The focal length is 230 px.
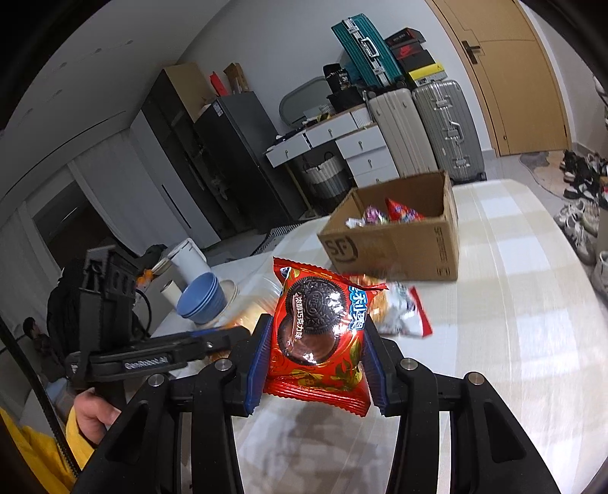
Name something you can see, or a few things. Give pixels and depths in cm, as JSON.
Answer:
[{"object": "glossy red Oreo packet", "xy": [317, 338], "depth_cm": 10.8}]

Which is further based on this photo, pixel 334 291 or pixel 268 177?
pixel 268 177

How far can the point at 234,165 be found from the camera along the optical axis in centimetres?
222.3

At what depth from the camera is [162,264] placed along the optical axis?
125.8cm

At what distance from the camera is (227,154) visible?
2.158 metres

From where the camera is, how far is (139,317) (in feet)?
3.412

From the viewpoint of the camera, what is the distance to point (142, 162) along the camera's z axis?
281.3 centimetres

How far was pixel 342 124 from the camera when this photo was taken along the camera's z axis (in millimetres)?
1595

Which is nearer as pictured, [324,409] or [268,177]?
[324,409]

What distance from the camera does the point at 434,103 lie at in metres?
1.172

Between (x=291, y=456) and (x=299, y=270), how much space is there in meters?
0.241

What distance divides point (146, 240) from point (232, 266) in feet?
9.842

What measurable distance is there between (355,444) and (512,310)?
25.0cm

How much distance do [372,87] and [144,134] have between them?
10.781 ft

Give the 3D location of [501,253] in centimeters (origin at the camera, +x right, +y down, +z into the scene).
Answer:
(30.1, -1.7, 28.6)

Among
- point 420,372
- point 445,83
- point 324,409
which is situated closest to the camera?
point 420,372

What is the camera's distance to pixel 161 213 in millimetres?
3167

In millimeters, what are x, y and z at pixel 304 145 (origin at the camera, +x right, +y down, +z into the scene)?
(-82, -1014, 1826)
